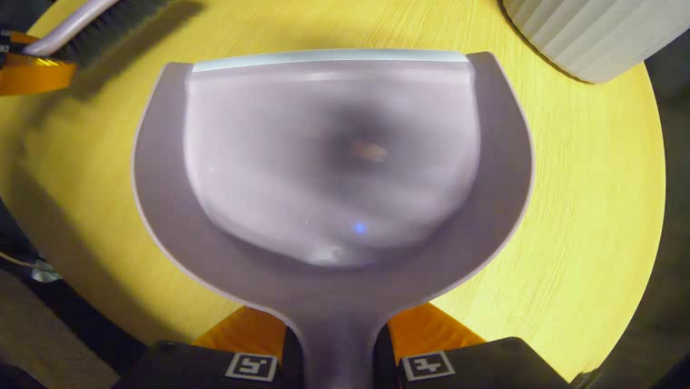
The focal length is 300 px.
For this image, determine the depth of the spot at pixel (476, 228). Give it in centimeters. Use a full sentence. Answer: Measured from the camera, the spot at pixel (476, 228) is 14.5 cm away.
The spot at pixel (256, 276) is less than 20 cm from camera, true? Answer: yes
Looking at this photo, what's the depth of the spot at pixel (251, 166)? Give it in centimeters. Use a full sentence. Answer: Looking through the camera, the spot at pixel (251, 166) is about 16.8 cm away.
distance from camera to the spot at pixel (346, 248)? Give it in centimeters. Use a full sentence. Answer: The distance between the camera and the spot at pixel (346, 248) comes out to 16.4 cm.
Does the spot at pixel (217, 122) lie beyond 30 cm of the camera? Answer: no
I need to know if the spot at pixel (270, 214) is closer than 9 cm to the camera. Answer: no
